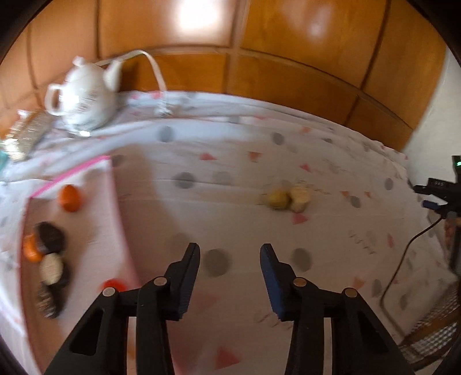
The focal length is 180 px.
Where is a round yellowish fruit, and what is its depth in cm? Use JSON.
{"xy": [277, 199], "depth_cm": 22.9}
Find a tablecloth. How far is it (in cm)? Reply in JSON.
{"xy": [331, 231], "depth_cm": 23.2}
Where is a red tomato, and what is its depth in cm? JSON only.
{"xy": [113, 283], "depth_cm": 12.7}
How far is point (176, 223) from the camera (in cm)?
20.2
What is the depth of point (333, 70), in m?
0.316
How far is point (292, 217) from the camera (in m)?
0.235
